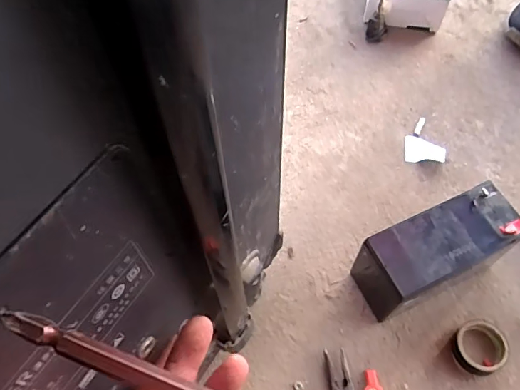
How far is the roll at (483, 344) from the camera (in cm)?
45.6
